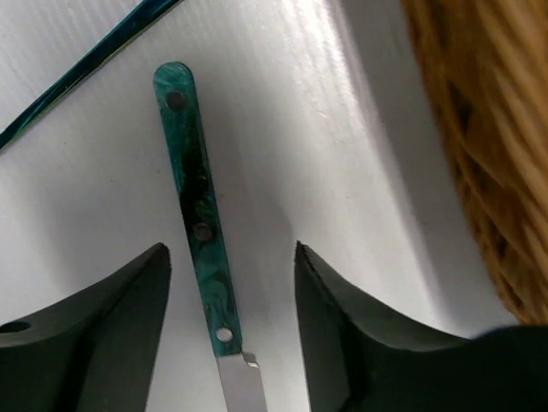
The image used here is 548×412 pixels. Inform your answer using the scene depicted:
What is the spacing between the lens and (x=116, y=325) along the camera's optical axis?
0.278ft

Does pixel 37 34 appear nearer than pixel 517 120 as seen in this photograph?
No

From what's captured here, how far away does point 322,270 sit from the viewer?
4.50 inches

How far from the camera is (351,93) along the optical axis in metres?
0.138

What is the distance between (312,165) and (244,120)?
0.029 m

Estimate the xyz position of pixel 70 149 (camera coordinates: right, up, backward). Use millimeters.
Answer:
(-71, 20, -140)

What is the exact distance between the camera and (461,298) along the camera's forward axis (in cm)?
17.4

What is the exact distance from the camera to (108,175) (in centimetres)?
14.5

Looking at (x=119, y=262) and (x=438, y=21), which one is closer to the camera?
(x=438, y=21)

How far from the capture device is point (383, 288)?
17.0 cm

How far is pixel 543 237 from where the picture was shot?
9.5 centimetres

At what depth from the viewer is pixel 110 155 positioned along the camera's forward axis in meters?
0.142

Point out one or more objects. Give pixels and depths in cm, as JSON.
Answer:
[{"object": "green-handled knife", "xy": [194, 219], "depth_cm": 14.5}]

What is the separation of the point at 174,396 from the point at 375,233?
0.390ft

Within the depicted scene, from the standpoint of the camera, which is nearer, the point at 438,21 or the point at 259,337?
the point at 438,21

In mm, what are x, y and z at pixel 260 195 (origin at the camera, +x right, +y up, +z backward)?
(-5, 4, -151)

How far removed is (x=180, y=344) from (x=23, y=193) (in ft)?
0.289

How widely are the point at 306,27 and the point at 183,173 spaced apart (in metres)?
0.061
